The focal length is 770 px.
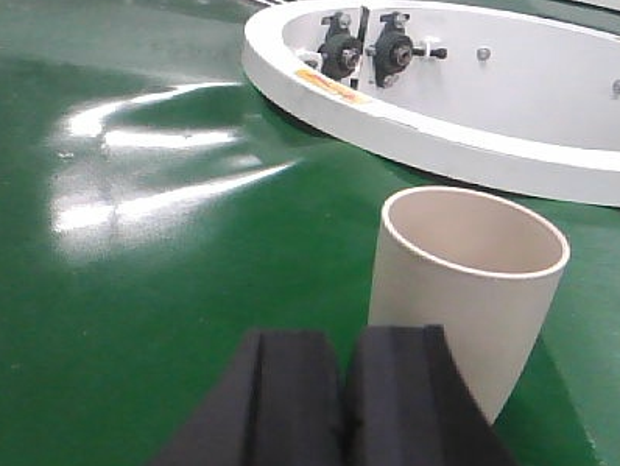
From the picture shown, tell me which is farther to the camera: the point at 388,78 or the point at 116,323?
the point at 388,78

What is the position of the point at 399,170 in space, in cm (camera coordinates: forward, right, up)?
(61.2, 7.2, 5.0)

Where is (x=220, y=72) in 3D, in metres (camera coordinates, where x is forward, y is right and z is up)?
(0.774, -0.090, 0.162)

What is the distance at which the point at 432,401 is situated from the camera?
0.099 meters

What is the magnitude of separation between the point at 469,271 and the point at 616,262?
0.287 m

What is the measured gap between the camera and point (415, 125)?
603 mm

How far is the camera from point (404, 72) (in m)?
1.083

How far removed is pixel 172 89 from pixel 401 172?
0.772 feet

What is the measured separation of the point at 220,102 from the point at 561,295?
361 mm

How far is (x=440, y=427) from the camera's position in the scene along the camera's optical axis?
0.309 feet

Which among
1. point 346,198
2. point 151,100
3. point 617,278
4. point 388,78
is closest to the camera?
point 617,278

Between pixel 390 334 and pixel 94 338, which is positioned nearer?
pixel 390 334

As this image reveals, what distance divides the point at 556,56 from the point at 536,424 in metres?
0.835

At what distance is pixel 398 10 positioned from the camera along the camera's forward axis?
1.039 m

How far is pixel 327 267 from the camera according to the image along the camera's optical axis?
46.6 cm

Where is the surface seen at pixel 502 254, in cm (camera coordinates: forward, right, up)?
(34.7, 8.7, -1.0)

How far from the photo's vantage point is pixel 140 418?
0.335 meters

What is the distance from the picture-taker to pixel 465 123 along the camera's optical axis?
3.736ft

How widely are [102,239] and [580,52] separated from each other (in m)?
0.835

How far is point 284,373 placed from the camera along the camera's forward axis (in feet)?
0.354

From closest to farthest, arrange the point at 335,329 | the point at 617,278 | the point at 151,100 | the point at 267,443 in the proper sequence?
1. the point at 267,443
2. the point at 335,329
3. the point at 617,278
4. the point at 151,100

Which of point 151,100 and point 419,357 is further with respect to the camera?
point 151,100

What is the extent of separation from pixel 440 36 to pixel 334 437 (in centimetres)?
105.0
